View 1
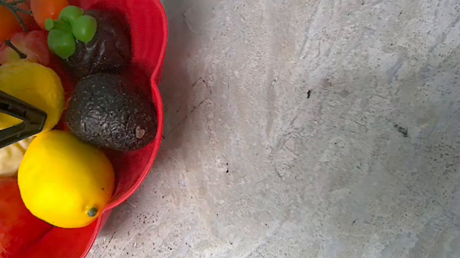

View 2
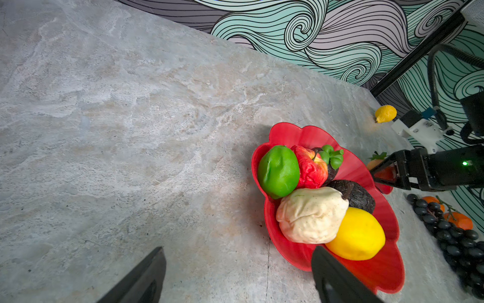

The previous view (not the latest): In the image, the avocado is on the left.
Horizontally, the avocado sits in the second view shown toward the right.
